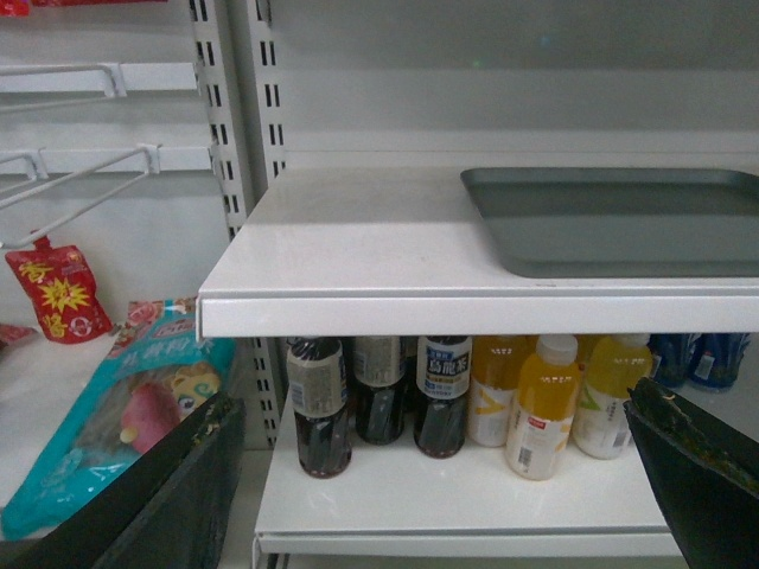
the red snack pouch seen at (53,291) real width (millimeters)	94
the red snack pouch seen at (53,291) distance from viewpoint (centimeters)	67.8
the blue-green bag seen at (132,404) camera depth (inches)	21.1
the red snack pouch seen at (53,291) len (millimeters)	157
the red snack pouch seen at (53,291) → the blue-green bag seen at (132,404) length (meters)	0.269
